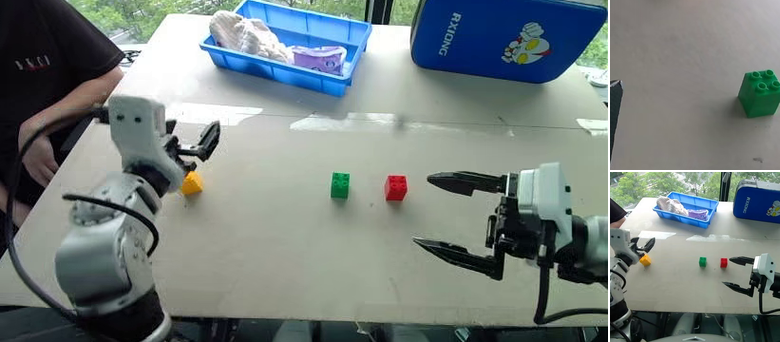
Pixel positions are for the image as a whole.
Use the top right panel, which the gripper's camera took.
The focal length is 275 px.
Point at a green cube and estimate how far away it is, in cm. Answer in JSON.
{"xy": [760, 93], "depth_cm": 24.8}
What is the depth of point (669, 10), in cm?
38.5
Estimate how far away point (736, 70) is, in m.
0.313
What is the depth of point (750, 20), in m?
0.387
